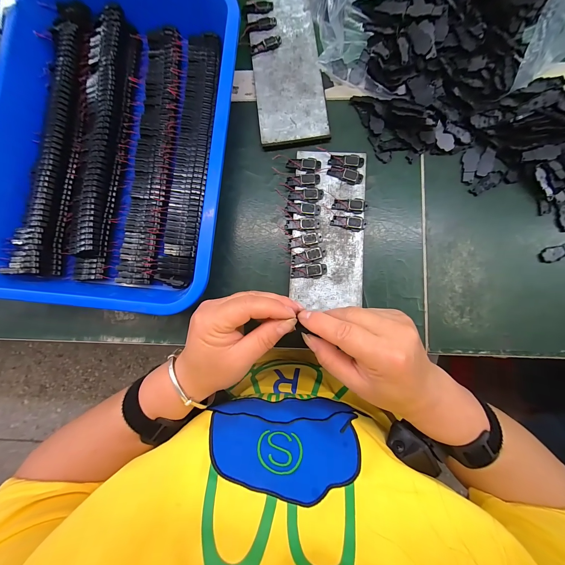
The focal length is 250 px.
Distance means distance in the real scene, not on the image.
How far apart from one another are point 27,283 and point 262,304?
280mm

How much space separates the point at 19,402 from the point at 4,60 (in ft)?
4.78

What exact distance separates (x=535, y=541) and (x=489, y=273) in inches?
8.91

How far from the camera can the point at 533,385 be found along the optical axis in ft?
1.75

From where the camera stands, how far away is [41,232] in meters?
0.27

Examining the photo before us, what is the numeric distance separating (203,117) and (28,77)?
8.45 inches

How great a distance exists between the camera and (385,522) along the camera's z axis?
174 millimetres

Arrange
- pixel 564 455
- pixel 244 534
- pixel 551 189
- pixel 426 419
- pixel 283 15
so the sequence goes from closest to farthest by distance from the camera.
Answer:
pixel 244 534 → pixel 426 419 → pixel 551 189 → pixel 283 15 → pixel 564 455

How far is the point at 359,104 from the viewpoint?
299 mm

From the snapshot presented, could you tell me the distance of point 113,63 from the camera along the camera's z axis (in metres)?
0.28

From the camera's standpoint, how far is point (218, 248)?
288 millimetres

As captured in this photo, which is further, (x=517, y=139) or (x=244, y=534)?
(x=517, y=139)

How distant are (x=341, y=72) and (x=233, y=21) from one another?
5.11 inches

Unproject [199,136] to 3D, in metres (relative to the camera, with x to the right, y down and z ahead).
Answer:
(-0.095, -0.167, 0.287)

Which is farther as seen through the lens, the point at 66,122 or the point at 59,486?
the point at 66,122

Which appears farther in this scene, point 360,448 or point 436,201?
point 436,201

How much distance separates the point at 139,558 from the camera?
14.6 centimetres

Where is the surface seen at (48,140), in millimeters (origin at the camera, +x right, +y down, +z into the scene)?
(-260, -158, 278)

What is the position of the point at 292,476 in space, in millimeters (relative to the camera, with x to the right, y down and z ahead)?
(8, 152, 195)

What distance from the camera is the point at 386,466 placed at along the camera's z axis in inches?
7.76

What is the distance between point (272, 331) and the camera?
20.5 centimetres

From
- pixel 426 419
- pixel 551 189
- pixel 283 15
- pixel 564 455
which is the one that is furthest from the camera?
pixel 564 455
